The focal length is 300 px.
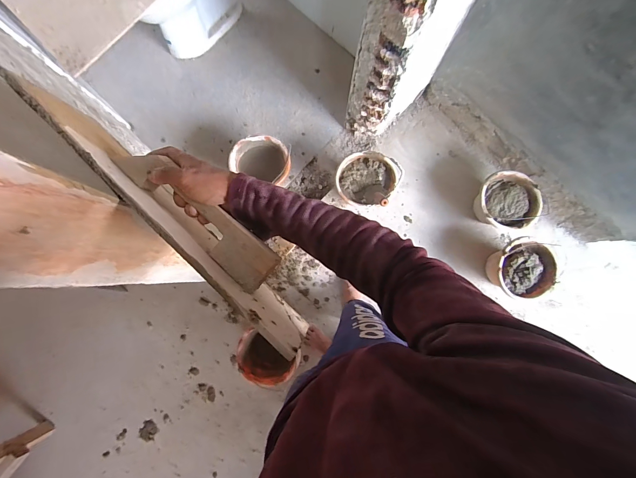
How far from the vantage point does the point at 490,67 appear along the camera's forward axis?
106.8 cm

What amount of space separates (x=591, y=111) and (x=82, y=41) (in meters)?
1.718

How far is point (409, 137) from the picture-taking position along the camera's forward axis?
1434mm

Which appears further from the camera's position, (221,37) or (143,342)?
(221,37)

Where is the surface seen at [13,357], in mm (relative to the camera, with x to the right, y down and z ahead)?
(-1287, 501, 1284)

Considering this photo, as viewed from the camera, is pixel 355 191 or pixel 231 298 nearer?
pixel 231 298

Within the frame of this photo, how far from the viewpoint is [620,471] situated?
14.3 cm

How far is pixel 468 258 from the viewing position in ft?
4.769

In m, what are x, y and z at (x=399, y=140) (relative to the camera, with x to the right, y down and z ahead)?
(0.385, -0.465, 1.438)

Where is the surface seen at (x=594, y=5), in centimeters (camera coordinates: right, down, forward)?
(64.9, -54.8, 71.3)

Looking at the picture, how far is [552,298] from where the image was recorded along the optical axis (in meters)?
1.370

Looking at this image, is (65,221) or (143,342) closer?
(65,221)

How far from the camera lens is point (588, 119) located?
97.6cm

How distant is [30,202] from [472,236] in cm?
148.2

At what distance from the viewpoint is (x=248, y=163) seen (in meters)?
1.323

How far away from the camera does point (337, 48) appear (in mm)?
1478

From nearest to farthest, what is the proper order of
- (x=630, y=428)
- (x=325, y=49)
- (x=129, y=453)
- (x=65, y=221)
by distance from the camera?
(x=630, y=428) < (x=65, y=221) < (x=129, y=453) < (x=325, y=49)

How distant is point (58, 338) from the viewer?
51.86 inches

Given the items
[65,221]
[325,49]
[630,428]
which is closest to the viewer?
[630,428]

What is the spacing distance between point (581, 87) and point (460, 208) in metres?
0.596

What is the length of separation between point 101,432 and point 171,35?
69.69 inches

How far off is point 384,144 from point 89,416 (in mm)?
1739

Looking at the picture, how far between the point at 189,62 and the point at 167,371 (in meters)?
1.469
